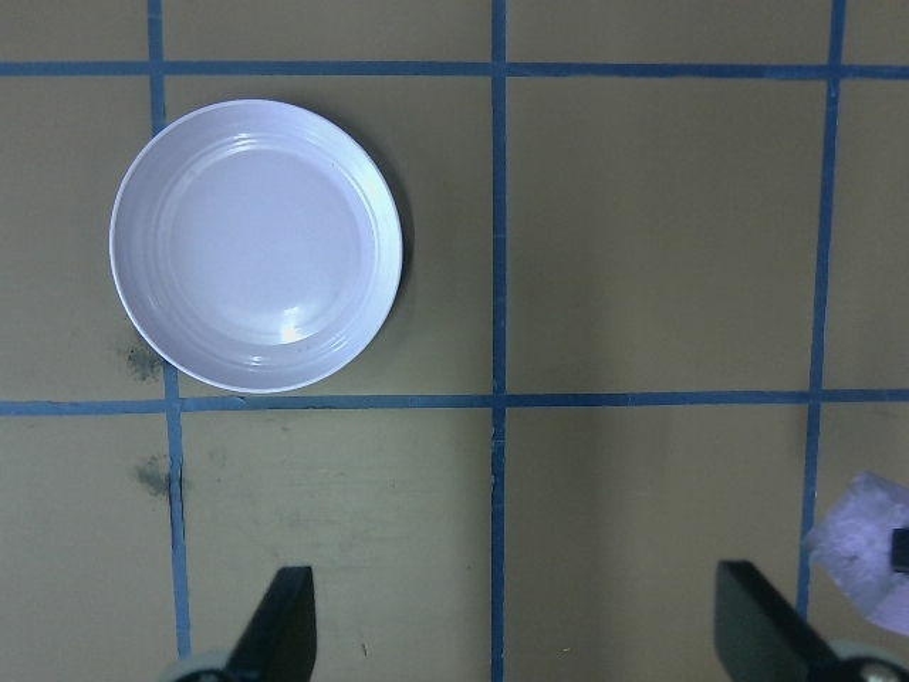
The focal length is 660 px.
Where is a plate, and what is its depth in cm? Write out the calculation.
Pixel: (257, 226)
Opposite edges: (110, 245), (401, 245)
Size in the image = 401 - 110 = 291 px
Actual size ≈ 19.8 cm
Distance = focal length * actual size / size in the image = 660 * 19.8 / 291 = 44.9 cm
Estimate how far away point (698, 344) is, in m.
0.490
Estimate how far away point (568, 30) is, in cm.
46.5
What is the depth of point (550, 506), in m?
0.499
